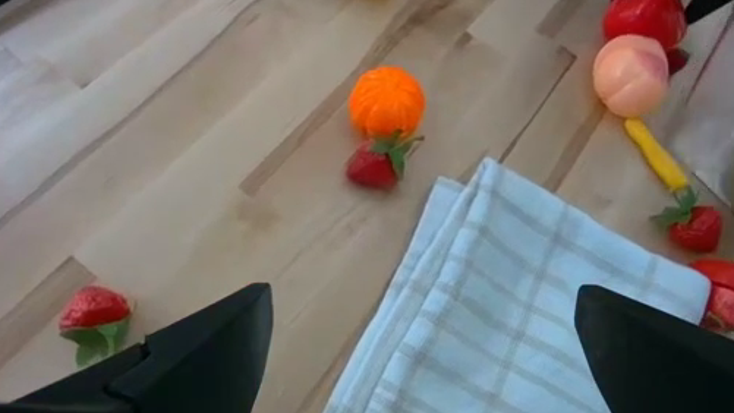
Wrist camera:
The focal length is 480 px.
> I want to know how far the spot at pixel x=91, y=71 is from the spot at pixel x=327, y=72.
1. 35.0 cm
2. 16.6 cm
2.
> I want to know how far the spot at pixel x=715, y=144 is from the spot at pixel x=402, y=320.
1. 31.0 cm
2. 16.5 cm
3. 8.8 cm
1.
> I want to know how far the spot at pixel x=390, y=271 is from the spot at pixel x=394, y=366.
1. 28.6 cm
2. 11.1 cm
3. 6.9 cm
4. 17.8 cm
3.
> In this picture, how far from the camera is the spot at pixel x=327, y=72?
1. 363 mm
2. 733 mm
1.
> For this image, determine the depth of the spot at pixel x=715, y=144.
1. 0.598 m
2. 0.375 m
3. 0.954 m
2.
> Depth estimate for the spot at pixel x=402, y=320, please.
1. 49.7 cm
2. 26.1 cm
2.
